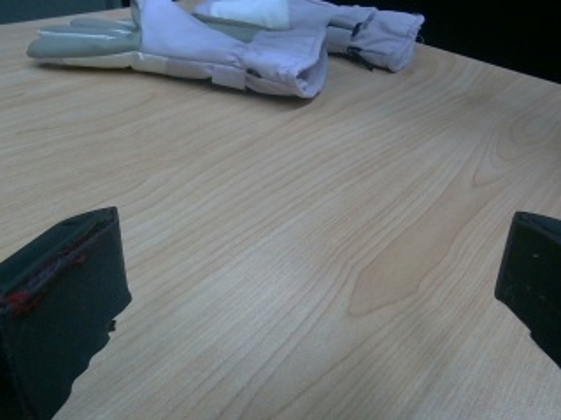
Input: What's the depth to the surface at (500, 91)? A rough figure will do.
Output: about 34 centimetres
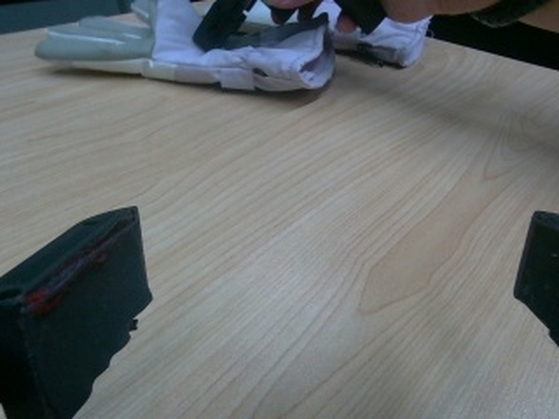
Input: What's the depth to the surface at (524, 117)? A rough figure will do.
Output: about 28 centimetres
